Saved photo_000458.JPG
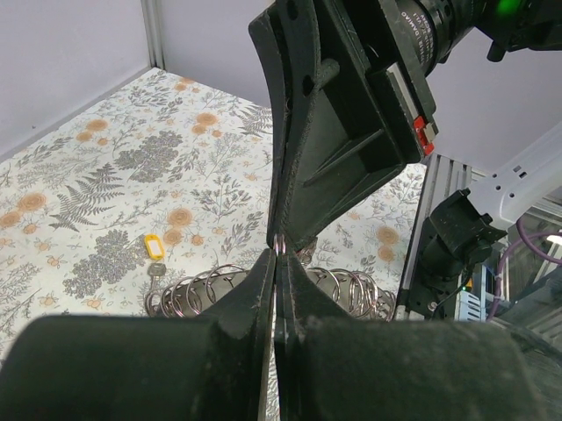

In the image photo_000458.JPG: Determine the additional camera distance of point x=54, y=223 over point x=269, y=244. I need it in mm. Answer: 359
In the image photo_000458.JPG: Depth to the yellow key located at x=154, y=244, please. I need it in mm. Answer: 519
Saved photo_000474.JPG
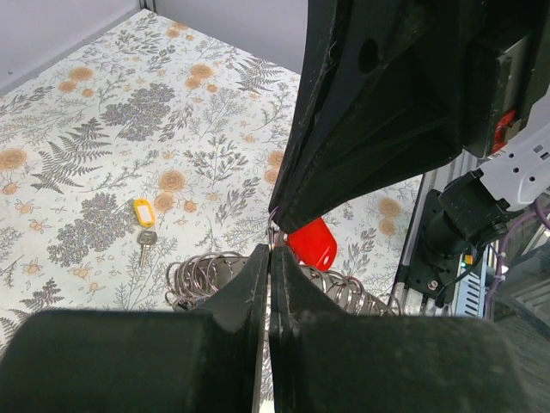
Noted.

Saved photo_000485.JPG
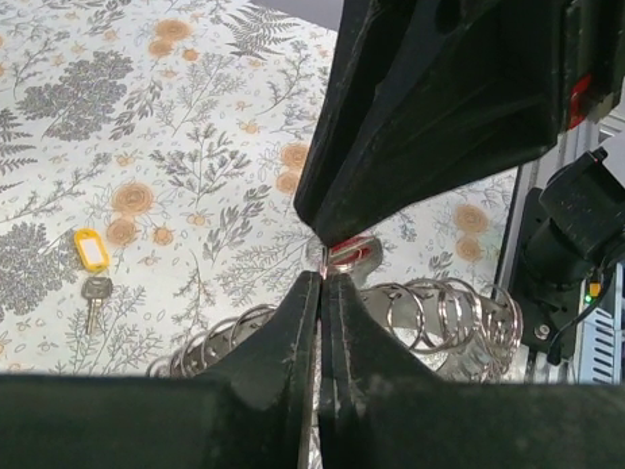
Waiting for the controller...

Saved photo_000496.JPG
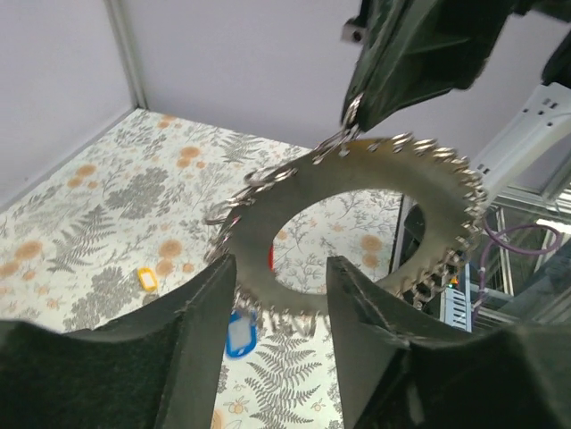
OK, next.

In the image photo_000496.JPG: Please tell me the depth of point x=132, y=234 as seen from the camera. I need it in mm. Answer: 618
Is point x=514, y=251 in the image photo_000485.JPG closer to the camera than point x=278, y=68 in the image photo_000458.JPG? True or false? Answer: False.
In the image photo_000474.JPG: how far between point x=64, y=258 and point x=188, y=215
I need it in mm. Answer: 168
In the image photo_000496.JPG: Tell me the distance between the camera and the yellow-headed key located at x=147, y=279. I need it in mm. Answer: 549
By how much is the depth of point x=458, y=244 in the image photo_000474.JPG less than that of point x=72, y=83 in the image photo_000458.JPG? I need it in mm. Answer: 223
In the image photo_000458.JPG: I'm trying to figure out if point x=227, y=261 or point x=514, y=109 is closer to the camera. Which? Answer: point x=227, y=261
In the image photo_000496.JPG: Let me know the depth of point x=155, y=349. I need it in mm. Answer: 60
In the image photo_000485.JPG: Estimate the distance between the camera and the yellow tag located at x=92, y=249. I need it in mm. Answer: 487
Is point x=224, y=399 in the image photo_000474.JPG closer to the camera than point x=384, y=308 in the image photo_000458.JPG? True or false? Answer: True.
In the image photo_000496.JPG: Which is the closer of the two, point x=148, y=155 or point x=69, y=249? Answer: point x=69, y=249
